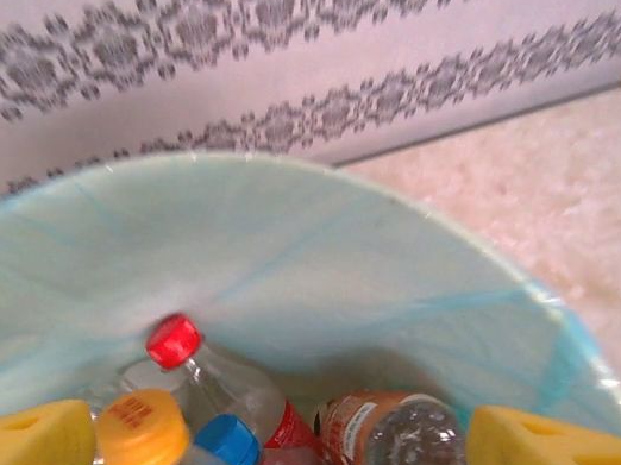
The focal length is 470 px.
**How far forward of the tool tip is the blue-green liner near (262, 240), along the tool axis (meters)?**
about 0.118 metres

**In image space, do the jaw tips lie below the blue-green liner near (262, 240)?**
yes

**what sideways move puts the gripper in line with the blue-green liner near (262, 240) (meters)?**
0.008 metres to the left

